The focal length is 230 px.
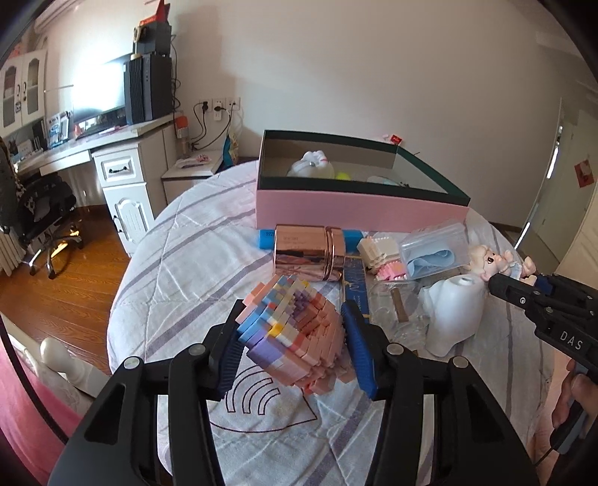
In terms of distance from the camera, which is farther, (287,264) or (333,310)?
(287,264)

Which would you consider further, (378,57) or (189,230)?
(378,57)

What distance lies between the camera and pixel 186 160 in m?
1.075

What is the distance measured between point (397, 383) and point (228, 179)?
0.330 metres

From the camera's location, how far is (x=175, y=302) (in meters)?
0.153

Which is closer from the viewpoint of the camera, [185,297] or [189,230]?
[185,297]

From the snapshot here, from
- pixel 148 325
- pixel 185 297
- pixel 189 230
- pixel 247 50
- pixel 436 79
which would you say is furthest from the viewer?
pixel 436 79

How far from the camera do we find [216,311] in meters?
0.152

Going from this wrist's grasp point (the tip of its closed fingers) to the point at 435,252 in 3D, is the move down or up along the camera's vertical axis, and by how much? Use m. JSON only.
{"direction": "up", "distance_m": 0.029}

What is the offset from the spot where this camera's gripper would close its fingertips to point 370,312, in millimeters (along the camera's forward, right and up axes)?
(23, 56, -13)

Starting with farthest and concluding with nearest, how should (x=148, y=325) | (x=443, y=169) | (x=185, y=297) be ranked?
1. (x=443, y=169)
2. (x=185, y=297)
3. (x=148, y=325)

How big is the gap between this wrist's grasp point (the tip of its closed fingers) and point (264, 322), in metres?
0.048

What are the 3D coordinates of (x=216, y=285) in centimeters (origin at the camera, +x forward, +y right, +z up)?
(17.2, -6.0, -3.1)

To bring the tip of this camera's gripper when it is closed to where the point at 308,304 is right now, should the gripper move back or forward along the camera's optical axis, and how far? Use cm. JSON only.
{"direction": "back", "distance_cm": 2.5}

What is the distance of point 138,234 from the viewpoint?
1.032 meters

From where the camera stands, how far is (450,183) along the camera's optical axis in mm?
277

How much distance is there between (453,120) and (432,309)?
1.820 m

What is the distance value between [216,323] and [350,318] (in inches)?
3.63

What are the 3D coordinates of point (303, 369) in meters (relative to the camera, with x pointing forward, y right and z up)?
(0.080, 0.004, -0.048)

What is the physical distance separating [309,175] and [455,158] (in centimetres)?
182.2

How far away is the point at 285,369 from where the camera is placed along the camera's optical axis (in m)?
0.080

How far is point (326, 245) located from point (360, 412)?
116 millimetres

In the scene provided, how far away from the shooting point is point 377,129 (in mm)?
1293

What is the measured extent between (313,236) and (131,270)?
166 mm

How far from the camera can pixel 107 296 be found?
35.24 inches

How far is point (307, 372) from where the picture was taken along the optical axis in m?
0.080

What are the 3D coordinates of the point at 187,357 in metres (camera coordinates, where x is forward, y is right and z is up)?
(0.068, -0.037, -0.039)
